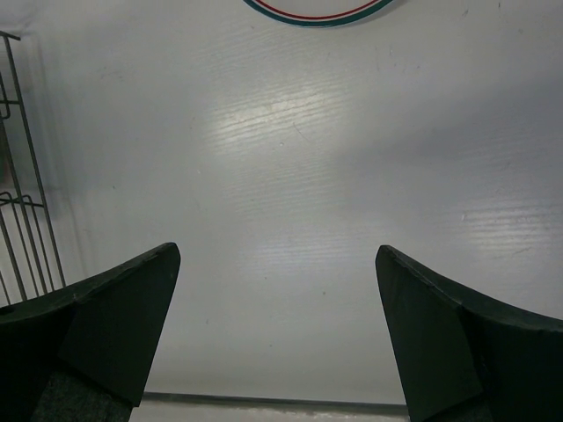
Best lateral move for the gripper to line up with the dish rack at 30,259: left.
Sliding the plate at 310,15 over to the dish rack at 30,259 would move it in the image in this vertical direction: down.
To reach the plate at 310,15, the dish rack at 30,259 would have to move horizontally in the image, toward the right.
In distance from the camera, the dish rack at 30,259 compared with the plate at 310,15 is farther.
